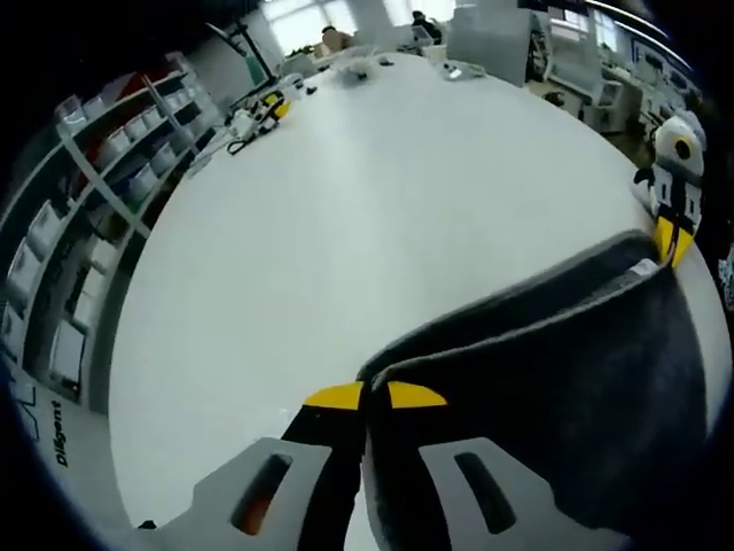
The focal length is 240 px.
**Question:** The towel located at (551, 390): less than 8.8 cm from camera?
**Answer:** no

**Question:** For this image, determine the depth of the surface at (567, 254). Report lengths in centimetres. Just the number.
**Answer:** 17.1

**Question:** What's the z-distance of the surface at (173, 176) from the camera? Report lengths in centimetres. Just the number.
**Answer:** 225.2

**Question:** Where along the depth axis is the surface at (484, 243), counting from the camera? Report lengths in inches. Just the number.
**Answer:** 8.0

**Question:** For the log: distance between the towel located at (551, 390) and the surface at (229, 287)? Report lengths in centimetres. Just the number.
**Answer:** 35.4

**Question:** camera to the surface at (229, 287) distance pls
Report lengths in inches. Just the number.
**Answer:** 10.9

